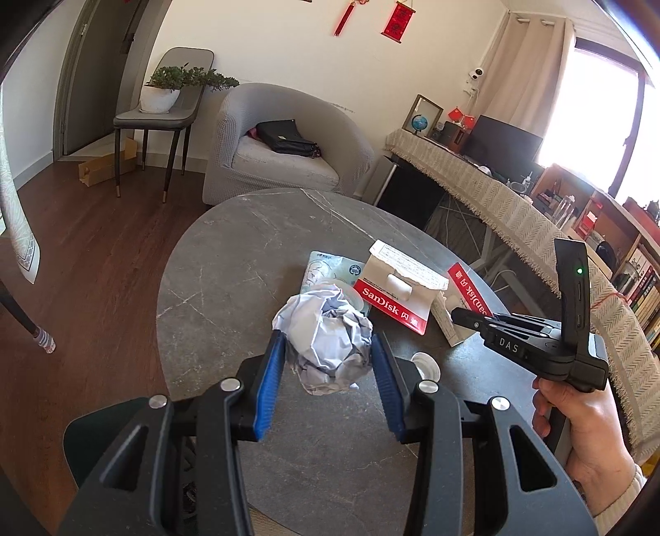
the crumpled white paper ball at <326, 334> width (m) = 0.042
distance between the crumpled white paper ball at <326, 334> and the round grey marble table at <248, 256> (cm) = 14.0
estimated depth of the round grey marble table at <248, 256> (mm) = 223
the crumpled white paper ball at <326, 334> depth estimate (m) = 0.111
